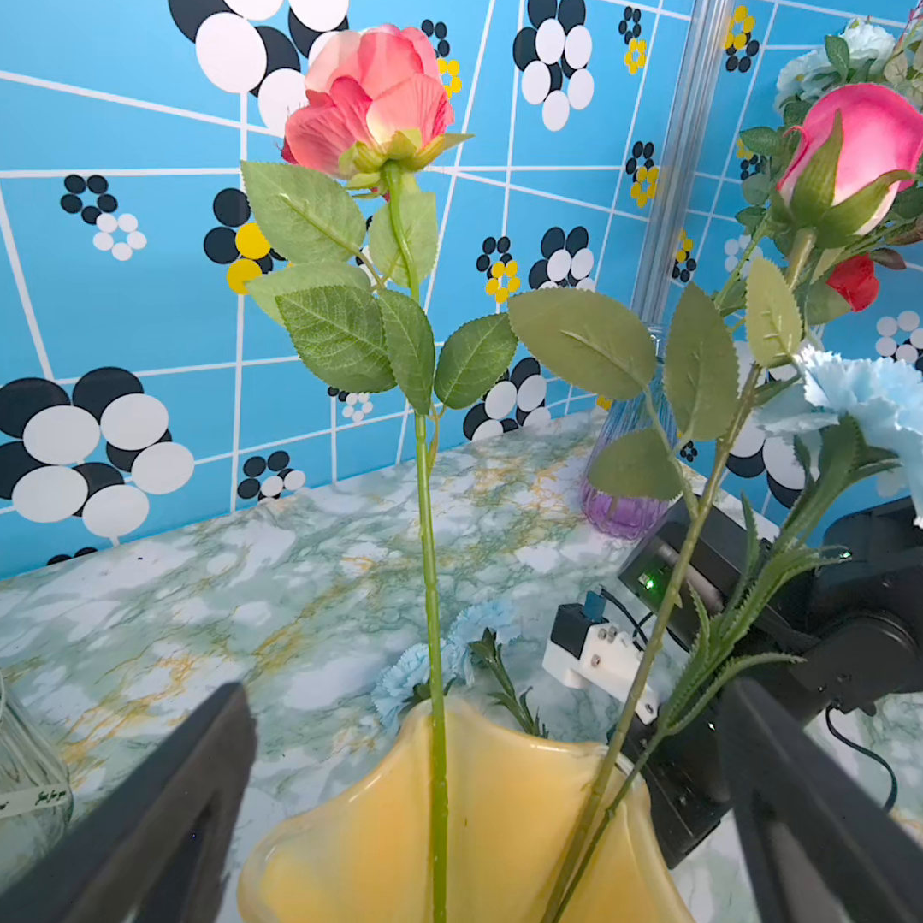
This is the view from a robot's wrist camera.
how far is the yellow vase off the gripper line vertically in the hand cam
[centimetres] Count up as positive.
-13.3

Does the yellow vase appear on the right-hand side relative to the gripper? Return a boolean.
false

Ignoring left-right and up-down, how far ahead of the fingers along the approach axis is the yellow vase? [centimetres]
4.0

